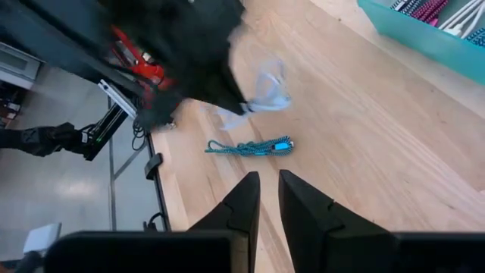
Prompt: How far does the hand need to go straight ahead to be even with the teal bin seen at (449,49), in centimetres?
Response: Roughly 14.2 cm

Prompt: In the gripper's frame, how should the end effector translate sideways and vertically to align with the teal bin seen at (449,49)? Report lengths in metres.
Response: 0.178 m right; 0.053 m up

